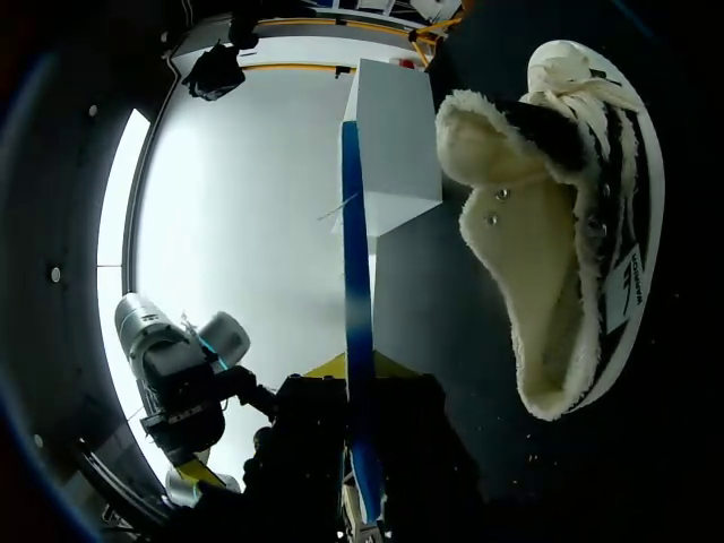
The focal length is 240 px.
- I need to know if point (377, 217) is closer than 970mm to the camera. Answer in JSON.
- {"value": true}
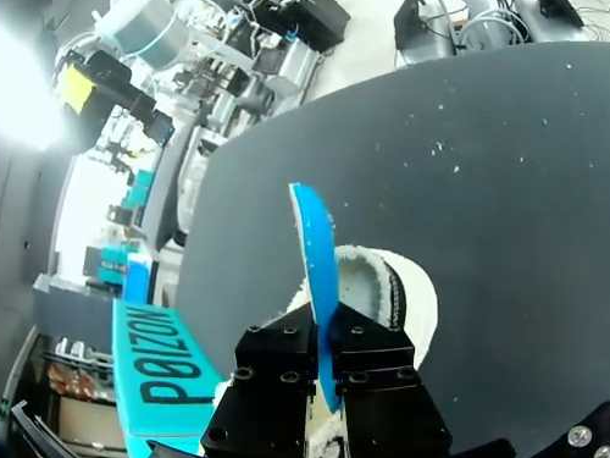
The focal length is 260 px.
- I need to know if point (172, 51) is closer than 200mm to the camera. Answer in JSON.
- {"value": false}
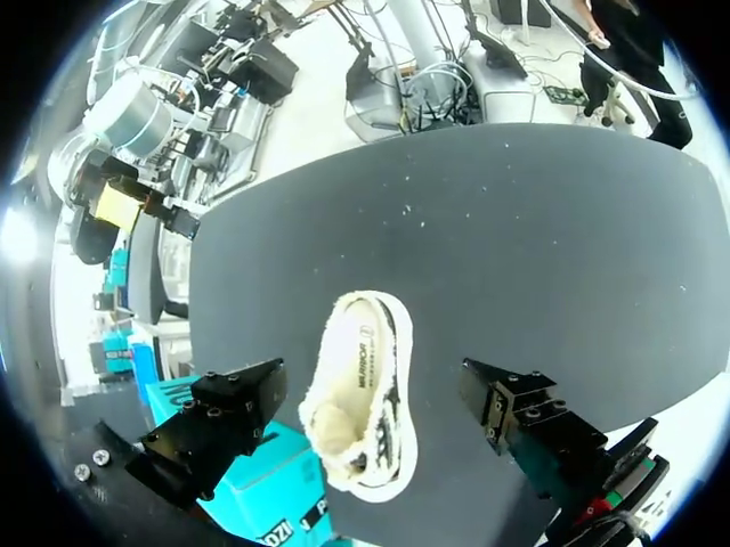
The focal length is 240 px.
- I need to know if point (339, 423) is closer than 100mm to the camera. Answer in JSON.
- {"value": false}
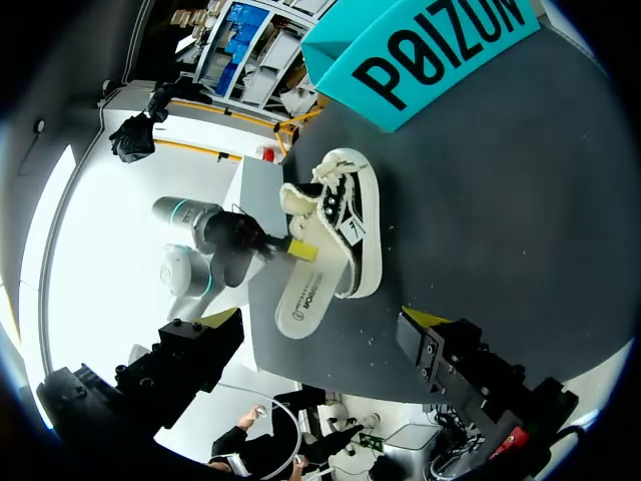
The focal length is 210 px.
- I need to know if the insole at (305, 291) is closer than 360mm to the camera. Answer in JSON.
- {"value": true}
